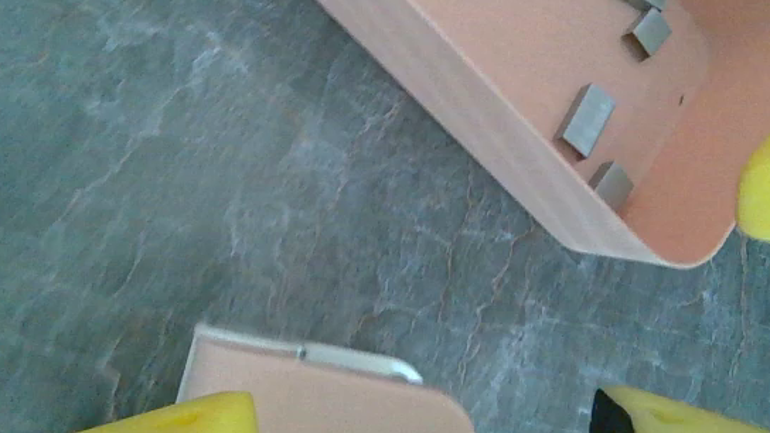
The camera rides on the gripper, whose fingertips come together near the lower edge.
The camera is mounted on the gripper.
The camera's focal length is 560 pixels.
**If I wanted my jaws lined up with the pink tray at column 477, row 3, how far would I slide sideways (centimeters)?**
1.7 centimeters to the right, roughly.

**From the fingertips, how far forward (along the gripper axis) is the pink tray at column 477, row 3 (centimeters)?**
12.7 centimeters forward.

